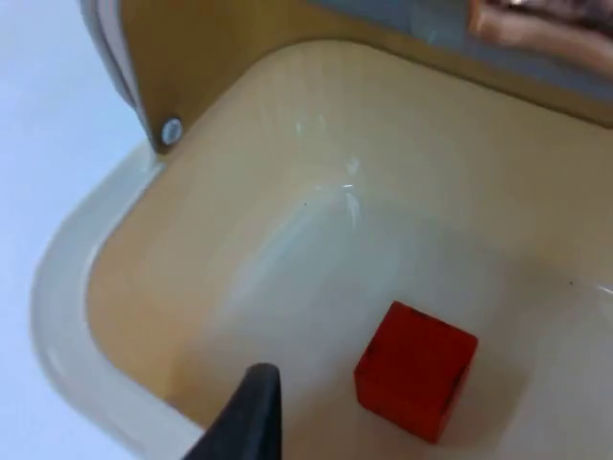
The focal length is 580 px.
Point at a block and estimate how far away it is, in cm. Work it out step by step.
Location: (417, 368)
Opposite edges: (365, 350), (458, 392)
Size in pixels = sqrt((458 - 365)^2 + (392 - 350)^2) = 102 px
True size: about 4.9 cm
Depth = focal length * true size / size in pixels = 580 * 4.9 / 102 = 27.9 cm
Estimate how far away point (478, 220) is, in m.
0.39
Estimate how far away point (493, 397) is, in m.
0.34
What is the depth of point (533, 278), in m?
0.37
